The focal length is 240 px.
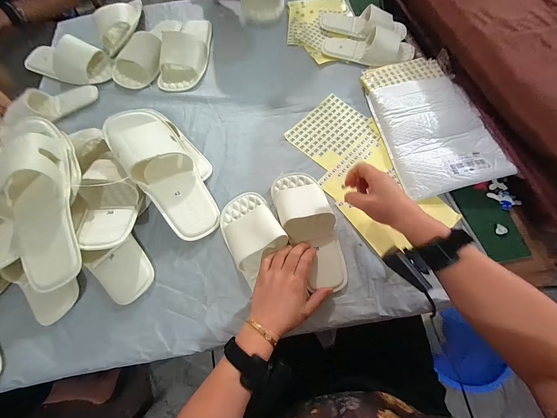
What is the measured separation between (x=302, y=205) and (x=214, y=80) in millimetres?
422

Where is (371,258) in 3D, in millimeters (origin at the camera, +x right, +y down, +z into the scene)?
(163, 86, 418)

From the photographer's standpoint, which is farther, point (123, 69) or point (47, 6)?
point (47, 6)

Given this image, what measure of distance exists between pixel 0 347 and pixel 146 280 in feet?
0.839

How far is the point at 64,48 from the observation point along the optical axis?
60.3 centimetres

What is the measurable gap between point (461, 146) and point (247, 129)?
1.452ft

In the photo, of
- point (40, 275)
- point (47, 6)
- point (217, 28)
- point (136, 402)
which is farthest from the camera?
point (136, 402)

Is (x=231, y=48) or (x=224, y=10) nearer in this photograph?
(x=231, y=48)

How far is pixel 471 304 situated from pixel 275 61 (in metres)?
0.650

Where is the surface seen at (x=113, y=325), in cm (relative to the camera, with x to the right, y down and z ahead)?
(-27.3, 19.3, 39.5)

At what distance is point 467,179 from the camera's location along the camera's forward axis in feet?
1.433

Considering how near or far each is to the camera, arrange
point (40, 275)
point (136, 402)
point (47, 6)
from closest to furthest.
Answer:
point (40, 275) → point (47, 6) → point (136, 402)

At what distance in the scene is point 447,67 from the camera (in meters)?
0.554

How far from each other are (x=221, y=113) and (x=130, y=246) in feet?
1.145

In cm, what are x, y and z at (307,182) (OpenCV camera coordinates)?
(5.7, -5.1, 47.1)

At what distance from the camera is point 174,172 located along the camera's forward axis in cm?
46.7

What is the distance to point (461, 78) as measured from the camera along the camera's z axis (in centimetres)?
52.6

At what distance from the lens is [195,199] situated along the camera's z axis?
1.512 feet

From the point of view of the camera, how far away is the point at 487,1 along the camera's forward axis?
0.519 m

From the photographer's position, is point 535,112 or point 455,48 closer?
point 535,112

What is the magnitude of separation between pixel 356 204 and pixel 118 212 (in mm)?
409

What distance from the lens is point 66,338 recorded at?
0.398 meters

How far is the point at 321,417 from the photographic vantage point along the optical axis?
0.302m
